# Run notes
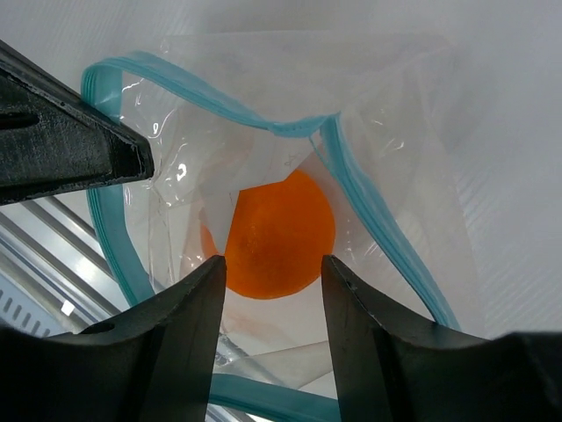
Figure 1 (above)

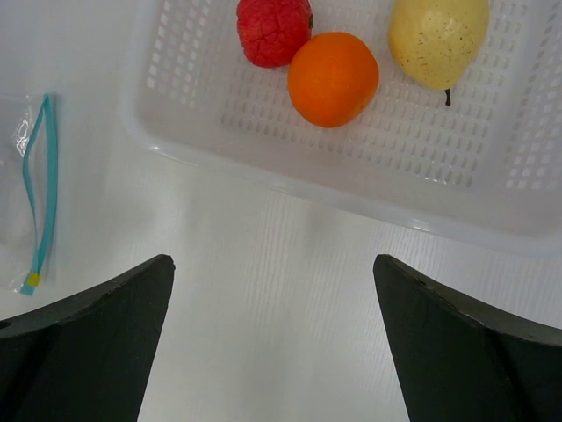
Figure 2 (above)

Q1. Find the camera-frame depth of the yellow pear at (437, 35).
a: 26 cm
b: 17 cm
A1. a: 26 cm

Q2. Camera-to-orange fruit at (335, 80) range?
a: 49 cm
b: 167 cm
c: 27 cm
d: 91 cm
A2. c: 27 cm

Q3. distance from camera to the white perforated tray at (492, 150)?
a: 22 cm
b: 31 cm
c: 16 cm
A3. b: 31 cm

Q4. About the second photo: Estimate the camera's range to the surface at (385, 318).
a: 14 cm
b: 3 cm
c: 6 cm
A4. a: 14 cm

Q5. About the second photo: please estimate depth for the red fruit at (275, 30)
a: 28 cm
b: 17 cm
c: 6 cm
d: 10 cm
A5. a: 28 cm

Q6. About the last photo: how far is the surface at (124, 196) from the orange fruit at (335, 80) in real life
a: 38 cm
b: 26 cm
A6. b: 26 cm

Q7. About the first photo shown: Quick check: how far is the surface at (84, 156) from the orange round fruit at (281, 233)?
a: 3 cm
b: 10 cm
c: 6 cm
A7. b: 10 cm

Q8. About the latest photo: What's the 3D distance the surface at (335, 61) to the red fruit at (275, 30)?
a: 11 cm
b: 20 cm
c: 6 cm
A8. c: 6 cm

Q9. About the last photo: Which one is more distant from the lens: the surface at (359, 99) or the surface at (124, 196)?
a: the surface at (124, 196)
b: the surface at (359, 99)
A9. a: the surface at (124, 196)

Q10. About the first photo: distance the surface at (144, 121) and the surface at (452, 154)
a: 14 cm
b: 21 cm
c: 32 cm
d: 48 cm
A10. b: 21 cm

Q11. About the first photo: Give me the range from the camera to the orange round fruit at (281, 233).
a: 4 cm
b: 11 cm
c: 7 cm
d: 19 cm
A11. d: 19 cm

